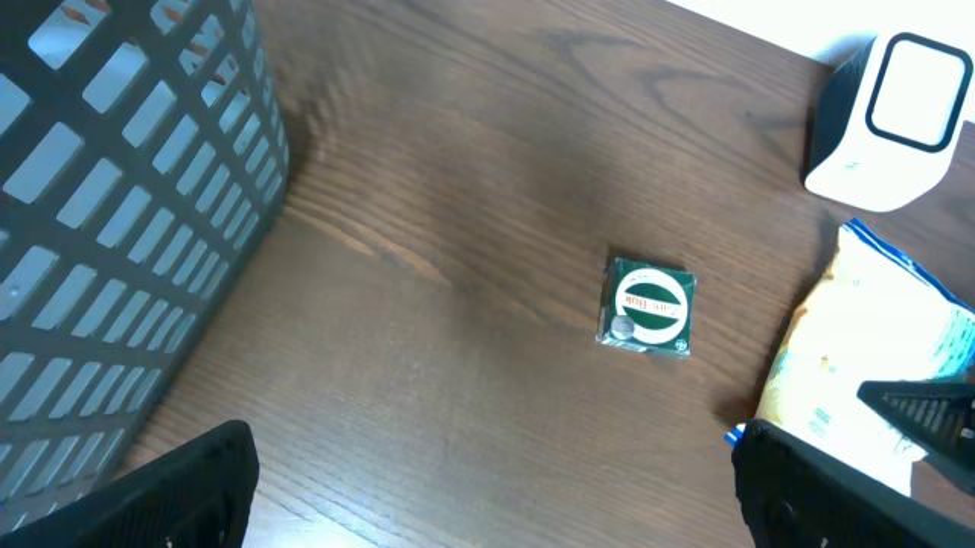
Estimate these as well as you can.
the green Zam-Buk box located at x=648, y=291 lateral side relative to the gripper: right
the green Zam-Buk box depth along approach from the fingertips: 25 centimeters
